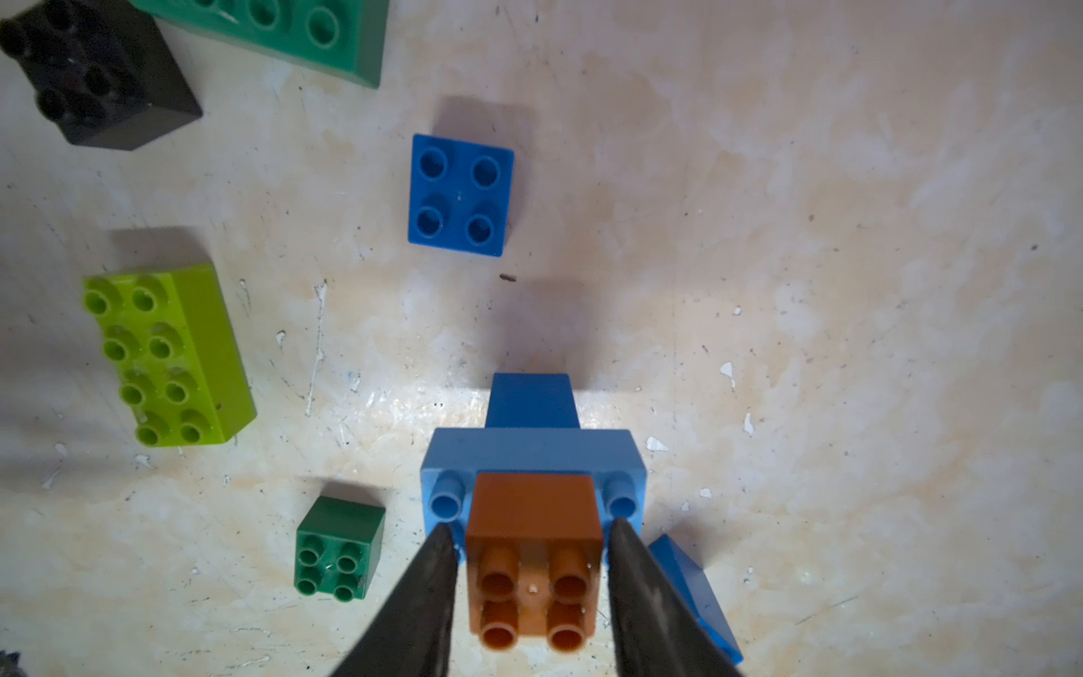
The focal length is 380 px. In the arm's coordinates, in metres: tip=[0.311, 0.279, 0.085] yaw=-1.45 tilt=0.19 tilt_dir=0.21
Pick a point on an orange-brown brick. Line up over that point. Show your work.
Orange-brown brick: at (536, 510)
Where the gripper would land: (531, 542)
Offset right in the image ≈ 0.001 m
Offset up in the image ≈ 0.011 m
Image right, in the arm's axes = (cos(yaw), sin(yaw)) = (cos(-1.45), sin(-1.45)) = (0.121, -0.993)
Image up, in the arm's axes = (-sin(yaw), cos(yaw)) = (0.993, 0.121)
Move = offset right * image right + offset up * image up = 0.001 * (0.121, -0.993) + 0.011 * (0.993, 0.121) = (0.011, 0.000) m
Goal = tip + move = (0.311, 0.279) + (0.011, 0.000) = (0.322, 0.279) m
Distance to move = sqrt(0.011^2 + 0.000^2) = 0.011 m
Lined up before moving (within 0.02 m)? 0.011 < 0.02, so yes
